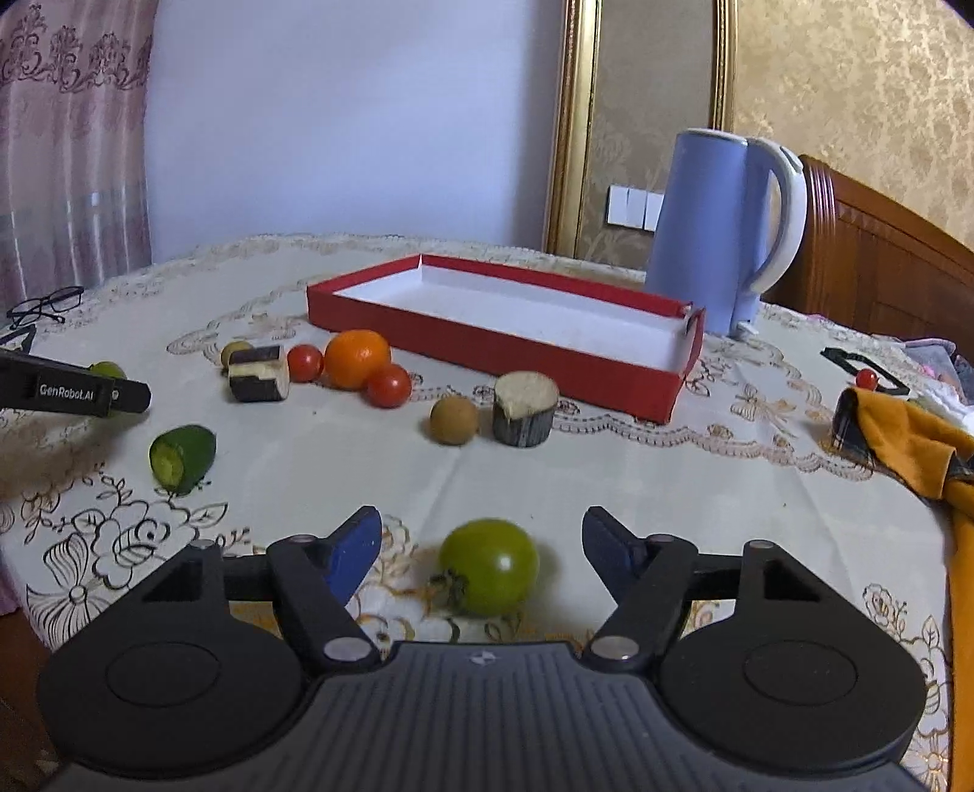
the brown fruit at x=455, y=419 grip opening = 2.6 cm
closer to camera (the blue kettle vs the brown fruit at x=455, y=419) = the brown fruit
